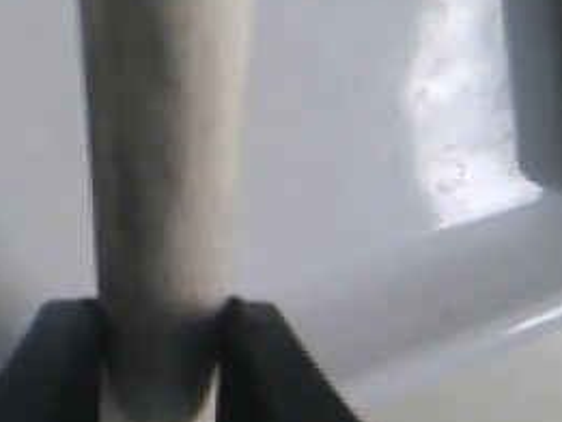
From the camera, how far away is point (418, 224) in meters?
0.182

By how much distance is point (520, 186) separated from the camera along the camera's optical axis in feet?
0.629

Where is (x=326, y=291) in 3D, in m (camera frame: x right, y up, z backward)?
(0.007, -0.013, -0.176)

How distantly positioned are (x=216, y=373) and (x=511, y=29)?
9.1 centimetres

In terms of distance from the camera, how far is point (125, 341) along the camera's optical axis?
0.371 ft

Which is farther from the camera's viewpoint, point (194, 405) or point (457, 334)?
point (457, 334)

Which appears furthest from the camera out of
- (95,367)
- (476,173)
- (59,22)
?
(476,173)

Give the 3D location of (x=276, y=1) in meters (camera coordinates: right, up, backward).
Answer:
(0.000, 0.031, -0.153)

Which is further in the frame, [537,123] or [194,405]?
[537,123]

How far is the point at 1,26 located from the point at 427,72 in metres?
0.072

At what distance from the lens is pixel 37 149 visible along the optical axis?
141 mm

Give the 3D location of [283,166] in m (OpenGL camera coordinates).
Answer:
(0.000, 0.007, -0.164)

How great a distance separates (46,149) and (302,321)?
0.055 m

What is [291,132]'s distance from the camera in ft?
0.533

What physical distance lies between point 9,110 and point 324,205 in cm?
5.5

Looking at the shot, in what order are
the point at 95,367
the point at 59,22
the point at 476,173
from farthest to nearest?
the point at 476,173
the point at 59,22
the point at 95,367

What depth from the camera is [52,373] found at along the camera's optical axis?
96 mm

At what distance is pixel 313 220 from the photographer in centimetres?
17.0

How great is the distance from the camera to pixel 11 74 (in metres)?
0.135

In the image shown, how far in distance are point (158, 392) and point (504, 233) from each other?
0.309 feet

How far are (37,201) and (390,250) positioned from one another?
0.064 meters

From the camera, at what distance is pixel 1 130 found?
13.7 cm
